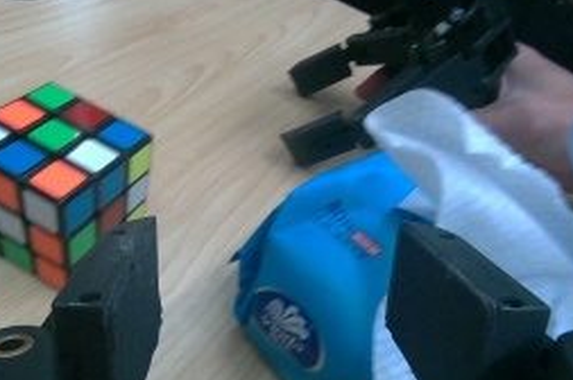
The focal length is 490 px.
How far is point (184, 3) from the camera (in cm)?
42.3
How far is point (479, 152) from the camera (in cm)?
15.2
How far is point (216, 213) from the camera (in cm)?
26.2
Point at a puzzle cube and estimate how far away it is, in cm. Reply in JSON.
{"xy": [48, 157], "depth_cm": 18.4}
